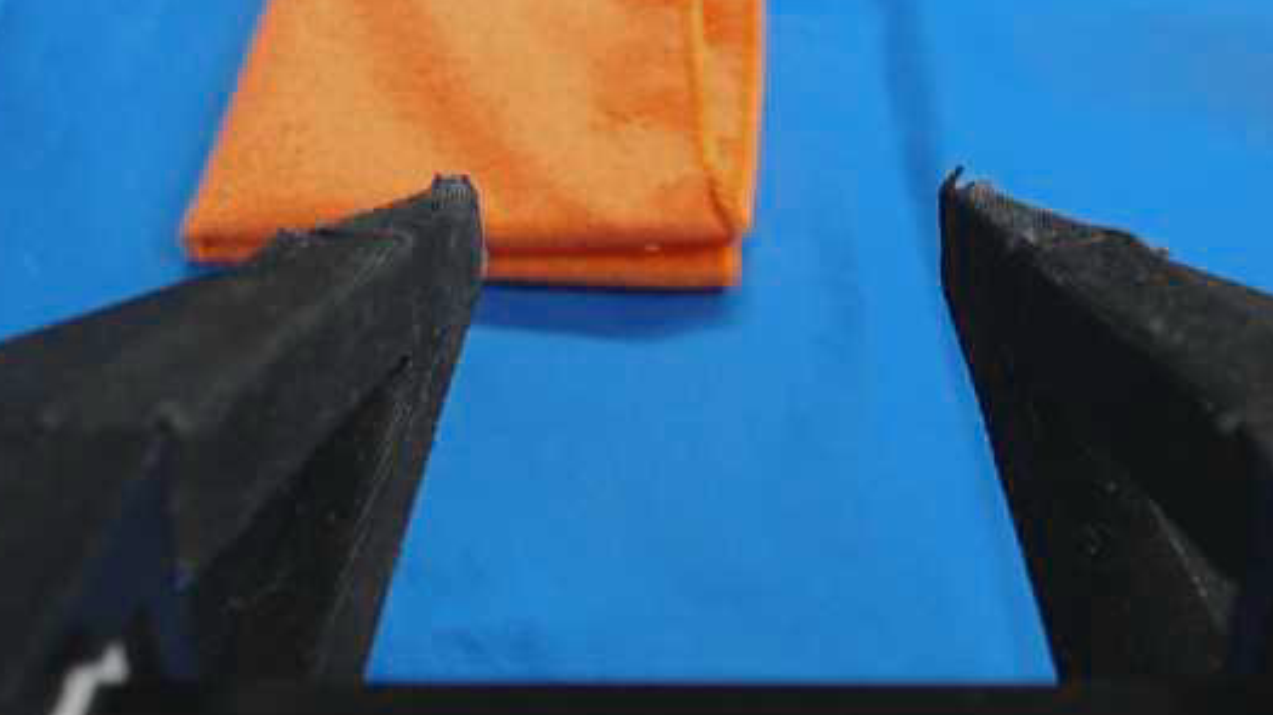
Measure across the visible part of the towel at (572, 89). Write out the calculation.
Actual size ≈ 15.0 cm
Edges: (244, 68), (759, 101)
Size in pixels = √((759 − 244)² + (101 − 68)²) = 516 px
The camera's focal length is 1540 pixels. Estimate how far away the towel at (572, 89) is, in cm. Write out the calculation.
Distance = focal length × actual size ÷ size in pixels = 1540 × 15.0 ÷ 516 = 44.8 cm
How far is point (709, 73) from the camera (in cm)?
46.1
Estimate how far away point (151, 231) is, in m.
0.415
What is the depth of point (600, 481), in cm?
36.6
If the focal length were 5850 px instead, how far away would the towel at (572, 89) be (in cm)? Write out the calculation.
Distance = focal length × actual size ÷ size in pixels = 5850 × 15.0 ÷ 516 = 170.1 cm
